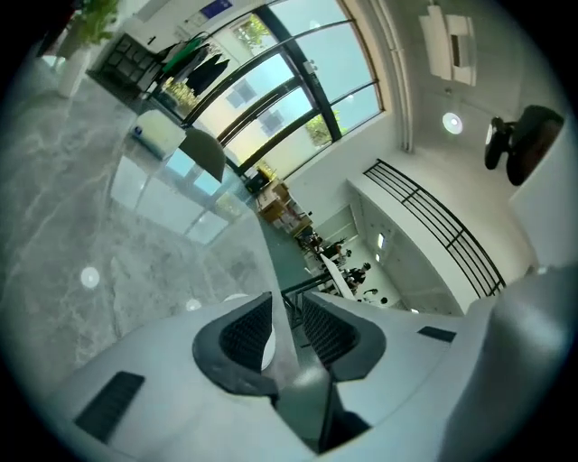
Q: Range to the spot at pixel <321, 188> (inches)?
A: 158.9 in
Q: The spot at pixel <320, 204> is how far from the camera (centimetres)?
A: 451.4 cm
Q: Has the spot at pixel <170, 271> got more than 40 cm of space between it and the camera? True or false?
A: False
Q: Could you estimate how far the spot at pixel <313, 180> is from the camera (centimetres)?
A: 375.3 cm
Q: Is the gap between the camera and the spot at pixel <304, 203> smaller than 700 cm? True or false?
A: True
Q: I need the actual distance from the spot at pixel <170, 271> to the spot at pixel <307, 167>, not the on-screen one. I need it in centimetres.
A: 373.3 cm
